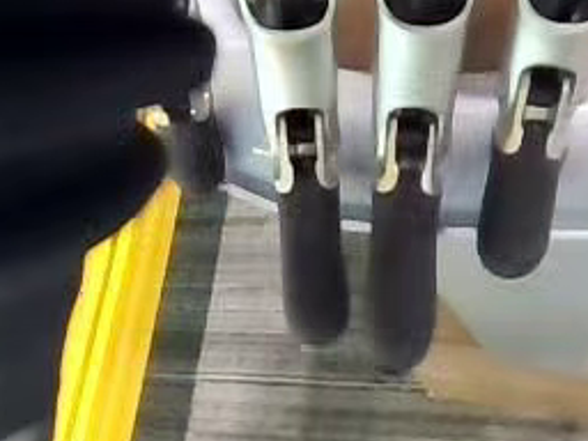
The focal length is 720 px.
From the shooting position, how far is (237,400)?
691mm

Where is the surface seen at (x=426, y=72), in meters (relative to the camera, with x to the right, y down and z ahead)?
(0.024, -0.028, 0.134)

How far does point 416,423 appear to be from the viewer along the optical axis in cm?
64.6

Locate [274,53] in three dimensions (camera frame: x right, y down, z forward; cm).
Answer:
(-0.4, -3.2, 13.8)

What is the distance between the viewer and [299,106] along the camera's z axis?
0.15m

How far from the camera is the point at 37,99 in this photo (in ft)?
0.29

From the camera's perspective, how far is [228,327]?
71.6cm

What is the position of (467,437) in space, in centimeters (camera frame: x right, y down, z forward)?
(15.1, 18.9, 63.2)

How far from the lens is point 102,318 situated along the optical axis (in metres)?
0.60

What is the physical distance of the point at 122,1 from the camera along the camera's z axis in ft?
0.30

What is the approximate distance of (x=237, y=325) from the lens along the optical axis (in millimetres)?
714

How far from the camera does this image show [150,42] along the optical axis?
3.79 inches
